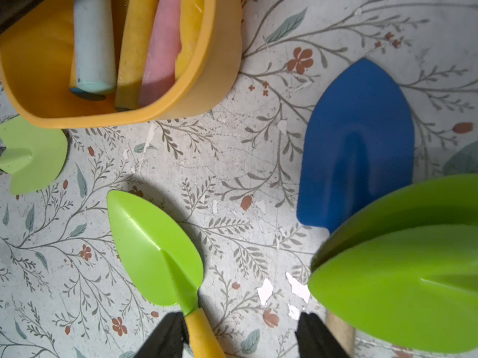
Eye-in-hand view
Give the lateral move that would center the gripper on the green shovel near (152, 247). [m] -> 0.078 metres left
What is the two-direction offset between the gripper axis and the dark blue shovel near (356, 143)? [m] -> 0.067 metres right, then 0.041 metres up
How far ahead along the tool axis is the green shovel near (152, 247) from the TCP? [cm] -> approx. 10.4 centimetres
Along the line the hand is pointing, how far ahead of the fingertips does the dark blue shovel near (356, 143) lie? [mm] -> approx. 82 millimetres
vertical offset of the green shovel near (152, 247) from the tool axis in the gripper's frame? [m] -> 0.051 metres down
